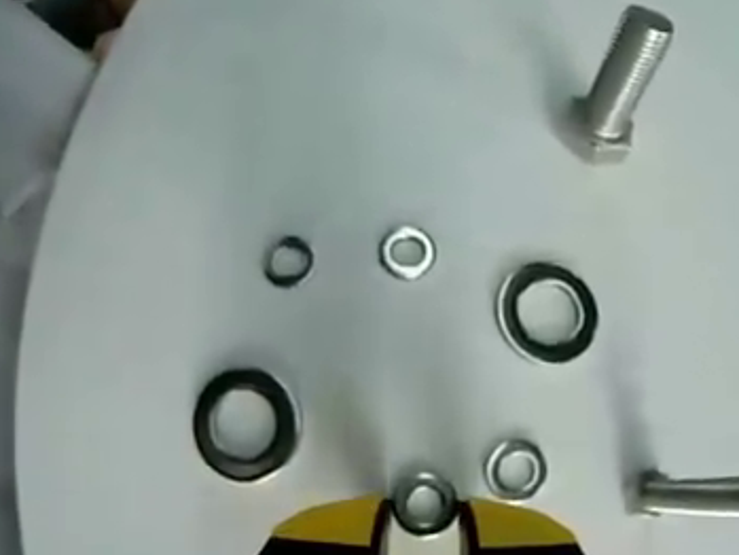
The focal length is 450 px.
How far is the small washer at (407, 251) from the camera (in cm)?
16.1
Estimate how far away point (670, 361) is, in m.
0.136
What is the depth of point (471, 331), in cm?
14.0
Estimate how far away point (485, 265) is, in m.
0.149
